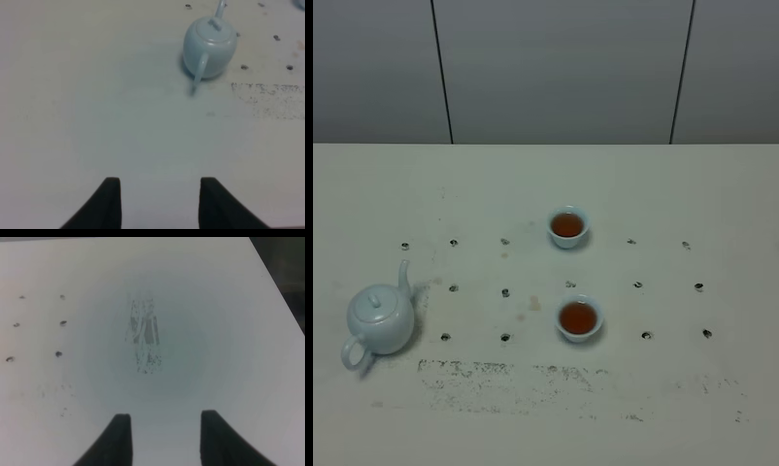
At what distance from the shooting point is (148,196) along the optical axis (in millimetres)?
317

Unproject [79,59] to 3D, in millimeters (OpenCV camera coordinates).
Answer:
(-105, -79, 420)

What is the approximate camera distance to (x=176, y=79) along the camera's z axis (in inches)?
15.85

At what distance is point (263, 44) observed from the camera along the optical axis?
43.7 centimetres

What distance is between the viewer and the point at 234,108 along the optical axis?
378 millimetres

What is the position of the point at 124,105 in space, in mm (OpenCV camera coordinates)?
(-37, -11, 381)

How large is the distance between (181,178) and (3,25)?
362 millimetres

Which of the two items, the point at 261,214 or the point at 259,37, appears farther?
the point at 259,37

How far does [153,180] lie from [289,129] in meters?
0.181

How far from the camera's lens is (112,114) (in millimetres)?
373

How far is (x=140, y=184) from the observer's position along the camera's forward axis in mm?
324

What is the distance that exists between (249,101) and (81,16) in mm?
290

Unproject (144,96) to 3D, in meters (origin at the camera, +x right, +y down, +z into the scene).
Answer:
(-0.011, -0.024, 0.389)

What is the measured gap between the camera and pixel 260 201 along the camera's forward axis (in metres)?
0.316

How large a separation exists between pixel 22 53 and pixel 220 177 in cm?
32.5

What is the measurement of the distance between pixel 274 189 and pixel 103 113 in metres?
0.220

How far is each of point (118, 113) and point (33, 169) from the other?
0.392ft

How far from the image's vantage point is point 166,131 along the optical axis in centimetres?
36.1

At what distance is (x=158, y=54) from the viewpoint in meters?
0.427
